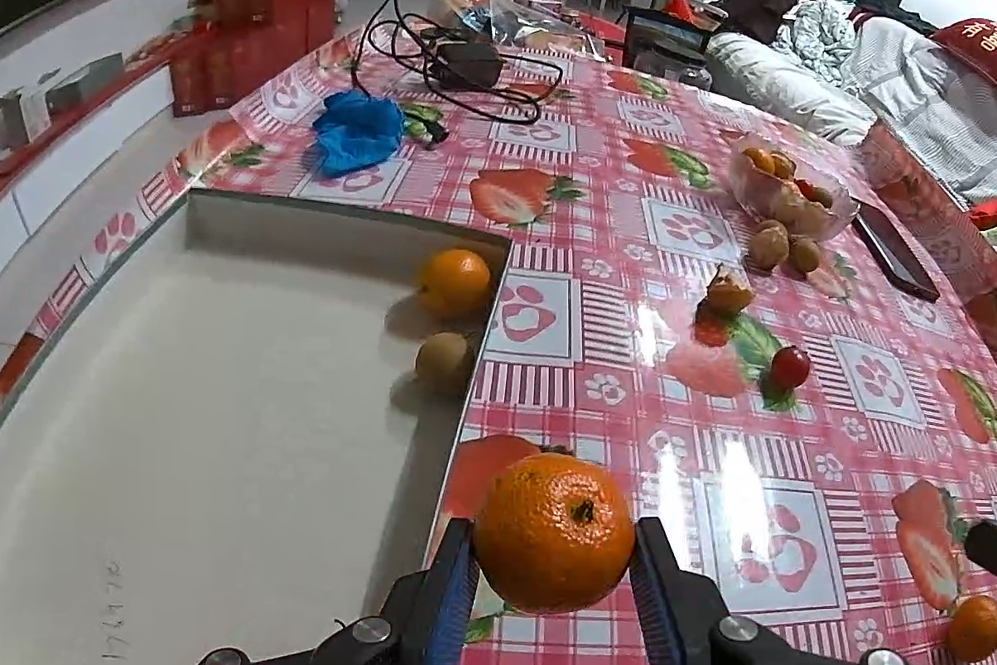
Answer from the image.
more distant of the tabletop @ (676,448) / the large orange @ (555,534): the tabletop
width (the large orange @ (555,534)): 3.4 cm
